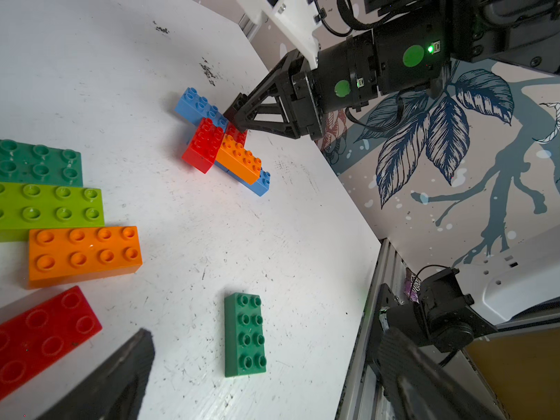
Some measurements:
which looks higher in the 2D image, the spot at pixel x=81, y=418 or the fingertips the fingertips
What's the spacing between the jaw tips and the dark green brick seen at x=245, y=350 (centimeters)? 13.5
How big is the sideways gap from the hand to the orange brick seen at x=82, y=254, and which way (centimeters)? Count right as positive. -12.4
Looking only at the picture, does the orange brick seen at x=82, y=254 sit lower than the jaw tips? no
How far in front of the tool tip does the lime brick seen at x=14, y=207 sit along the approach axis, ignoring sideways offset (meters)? 0.069
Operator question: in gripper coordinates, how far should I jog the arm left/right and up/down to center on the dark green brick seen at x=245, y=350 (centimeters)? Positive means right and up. (-1.8, -11.4)
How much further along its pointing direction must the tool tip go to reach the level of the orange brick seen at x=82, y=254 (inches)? 2.6
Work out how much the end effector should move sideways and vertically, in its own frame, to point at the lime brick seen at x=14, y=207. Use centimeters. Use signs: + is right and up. (-15.8, 2.0)
